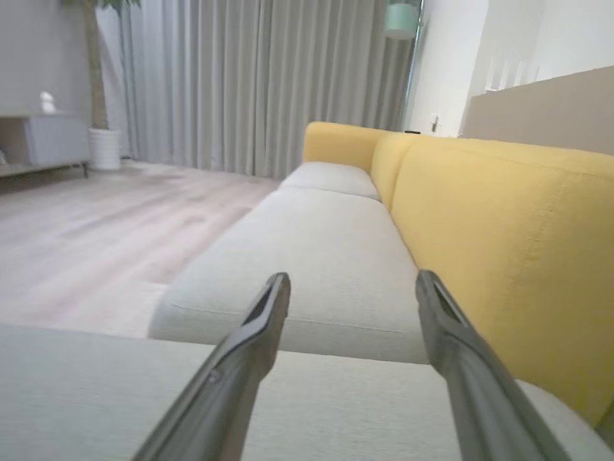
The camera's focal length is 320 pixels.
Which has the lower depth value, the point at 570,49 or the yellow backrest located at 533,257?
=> The yellow backrest located at 533,257, it seems.
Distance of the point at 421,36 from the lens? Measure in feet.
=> About 9.5 feet.
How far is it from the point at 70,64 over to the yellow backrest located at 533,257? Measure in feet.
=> Somewhere around 12.0 feet.
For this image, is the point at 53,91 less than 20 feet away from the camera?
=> Yes.
